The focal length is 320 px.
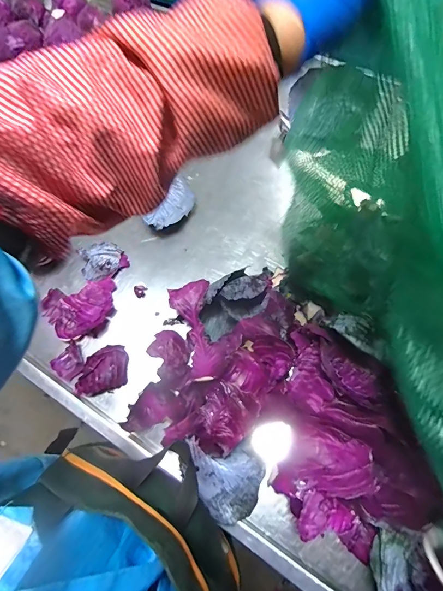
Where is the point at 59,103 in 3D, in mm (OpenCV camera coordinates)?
(-94, -112, 186)

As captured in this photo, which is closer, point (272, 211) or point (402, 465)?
point (402, 465)

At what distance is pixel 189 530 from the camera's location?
358 mm

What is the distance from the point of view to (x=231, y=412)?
50.3 cm

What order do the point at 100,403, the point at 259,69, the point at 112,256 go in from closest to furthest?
the point at 259,69 → the point at 100,403 → the point at 112,256

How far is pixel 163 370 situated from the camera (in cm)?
58.1

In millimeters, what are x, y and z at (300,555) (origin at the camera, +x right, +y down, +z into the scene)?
(117, 386, 476)

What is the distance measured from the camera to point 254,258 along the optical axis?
695 mm

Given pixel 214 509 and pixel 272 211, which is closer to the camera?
pixel 214 509

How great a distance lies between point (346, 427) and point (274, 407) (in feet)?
0.38

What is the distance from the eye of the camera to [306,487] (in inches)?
18.83

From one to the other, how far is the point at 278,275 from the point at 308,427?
28.5cm

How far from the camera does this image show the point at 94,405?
1.901 feet

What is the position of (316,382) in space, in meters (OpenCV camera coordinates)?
(0.162, 0.148, 0.545)

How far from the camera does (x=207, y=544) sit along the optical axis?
0.37 meters

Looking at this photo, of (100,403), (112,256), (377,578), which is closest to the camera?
(377,578)

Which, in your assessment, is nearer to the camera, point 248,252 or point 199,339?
point 199,339

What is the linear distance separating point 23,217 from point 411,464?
57.4 cm

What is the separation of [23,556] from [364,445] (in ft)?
1.53

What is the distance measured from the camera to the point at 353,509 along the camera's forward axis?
471mm

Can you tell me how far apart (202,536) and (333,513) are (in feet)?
0.72

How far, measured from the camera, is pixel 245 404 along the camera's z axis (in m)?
0.51

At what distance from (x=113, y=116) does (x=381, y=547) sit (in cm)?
60.1
